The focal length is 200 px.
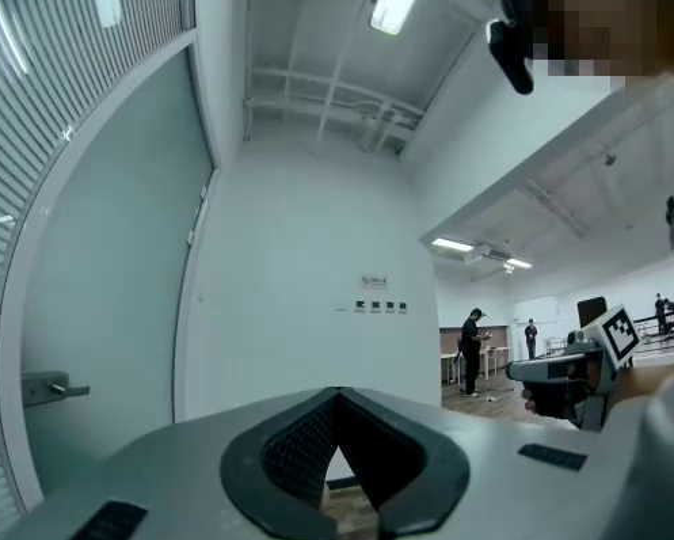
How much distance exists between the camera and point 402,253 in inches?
69.96

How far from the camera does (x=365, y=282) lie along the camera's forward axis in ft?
5.137

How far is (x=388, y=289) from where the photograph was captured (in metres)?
1.607

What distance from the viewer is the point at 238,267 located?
1.317 meters

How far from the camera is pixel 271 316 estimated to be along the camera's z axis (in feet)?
4.192

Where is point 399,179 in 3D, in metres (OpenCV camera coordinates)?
(0.675, -0.988, 2.121)

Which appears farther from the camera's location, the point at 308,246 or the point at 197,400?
the point at 308,246

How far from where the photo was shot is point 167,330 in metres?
0.814

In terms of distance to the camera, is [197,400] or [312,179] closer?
[197,400]

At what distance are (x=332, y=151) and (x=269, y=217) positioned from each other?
1.050 m

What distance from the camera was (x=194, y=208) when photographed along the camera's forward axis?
1.068m

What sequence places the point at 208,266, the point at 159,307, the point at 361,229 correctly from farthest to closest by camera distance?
1. the point at 361,229
2. the point at 208,266
3. the point at 159,307

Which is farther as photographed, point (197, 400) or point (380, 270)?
point (380, 270)

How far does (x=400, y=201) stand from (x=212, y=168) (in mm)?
1679

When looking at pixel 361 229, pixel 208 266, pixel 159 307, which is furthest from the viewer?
pixel 361 229

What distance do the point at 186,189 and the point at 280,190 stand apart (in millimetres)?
798

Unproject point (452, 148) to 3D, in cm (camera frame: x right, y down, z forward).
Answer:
(98.1, -105.6, 152.2)

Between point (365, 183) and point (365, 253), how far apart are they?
0.757 metres

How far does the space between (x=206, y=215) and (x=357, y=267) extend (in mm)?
1131

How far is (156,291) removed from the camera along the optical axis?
28.98 inches

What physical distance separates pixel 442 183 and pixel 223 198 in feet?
5.977

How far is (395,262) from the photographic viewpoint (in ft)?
5.641

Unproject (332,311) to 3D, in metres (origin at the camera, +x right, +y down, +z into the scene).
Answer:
(-0.028, 0.290, 1.413)
